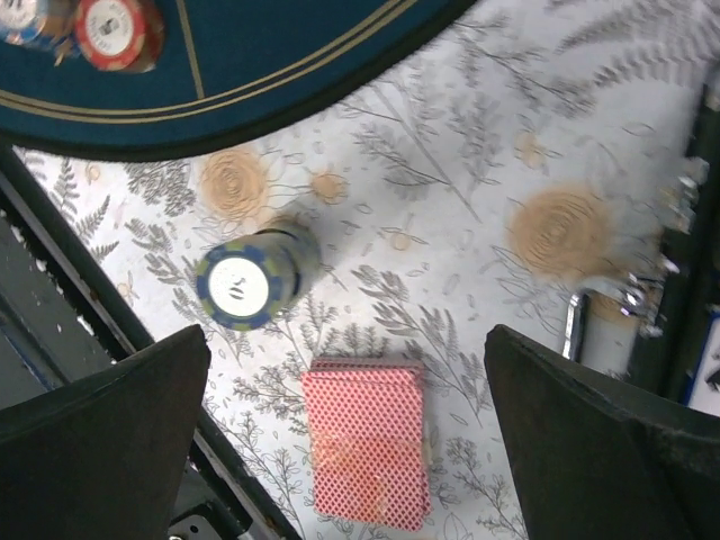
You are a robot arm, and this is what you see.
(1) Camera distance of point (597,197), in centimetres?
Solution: 23.2 cm
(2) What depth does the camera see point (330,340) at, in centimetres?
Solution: 28.0 cm
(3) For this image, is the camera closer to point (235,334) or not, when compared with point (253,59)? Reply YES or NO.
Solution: NO
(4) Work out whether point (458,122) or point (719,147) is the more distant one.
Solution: point (458,122)
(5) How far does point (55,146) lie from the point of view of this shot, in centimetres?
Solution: 28.3 cm
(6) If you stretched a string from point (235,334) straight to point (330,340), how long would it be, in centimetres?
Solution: 6.0 cm
